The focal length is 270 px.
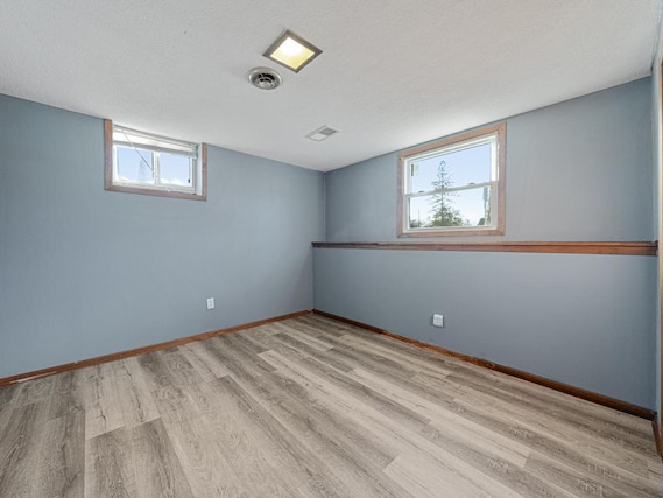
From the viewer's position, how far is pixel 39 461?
125 cm

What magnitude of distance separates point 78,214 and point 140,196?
19.9 inches

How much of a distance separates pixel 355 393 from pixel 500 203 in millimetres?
2049

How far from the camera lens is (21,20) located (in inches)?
49.5

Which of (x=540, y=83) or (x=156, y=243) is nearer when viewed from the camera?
(x=540, y=83)

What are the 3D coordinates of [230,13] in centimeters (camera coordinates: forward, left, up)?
(129, 51, 116)

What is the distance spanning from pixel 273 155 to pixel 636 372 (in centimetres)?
375

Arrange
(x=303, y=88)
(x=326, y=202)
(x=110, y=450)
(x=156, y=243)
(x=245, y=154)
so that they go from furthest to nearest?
1. (x=326, y=202)
2. (x=245, y=154)
3. (x=156, y=243)
4. (x=303, y=88)
5. (x=110, y=450)

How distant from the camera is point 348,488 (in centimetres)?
119

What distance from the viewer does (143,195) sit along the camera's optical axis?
2.55 meters

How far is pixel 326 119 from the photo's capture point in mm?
2449

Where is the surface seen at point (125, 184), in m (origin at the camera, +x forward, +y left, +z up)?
(2.46, 2.01, 0.62)

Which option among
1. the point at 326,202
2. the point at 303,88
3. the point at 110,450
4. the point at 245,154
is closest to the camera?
the point at 110,450

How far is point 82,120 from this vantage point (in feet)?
7.23

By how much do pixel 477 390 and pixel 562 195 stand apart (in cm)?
164

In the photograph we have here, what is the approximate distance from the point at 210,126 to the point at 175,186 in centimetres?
79

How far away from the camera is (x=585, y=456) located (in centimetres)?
144

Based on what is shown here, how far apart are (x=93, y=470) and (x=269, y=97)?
2478mm

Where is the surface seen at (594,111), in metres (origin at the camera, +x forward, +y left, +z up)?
(2.07, -1.91, 1.00)

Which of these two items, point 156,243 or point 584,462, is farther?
point 156,243

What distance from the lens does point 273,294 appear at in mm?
3647

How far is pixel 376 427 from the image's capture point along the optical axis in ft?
5.22

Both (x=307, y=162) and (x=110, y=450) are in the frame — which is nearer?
(x=110, y=450)
